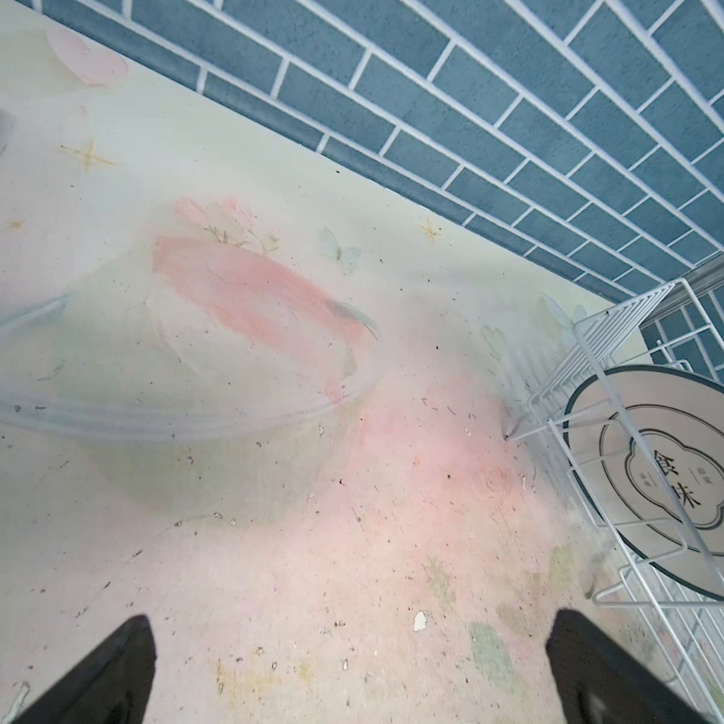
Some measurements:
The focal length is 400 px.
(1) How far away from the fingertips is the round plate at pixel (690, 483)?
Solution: Approx. 30.3 cm.
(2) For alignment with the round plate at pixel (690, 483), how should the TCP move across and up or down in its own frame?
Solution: Right by 24.0 cm / down by 8.9 cm.
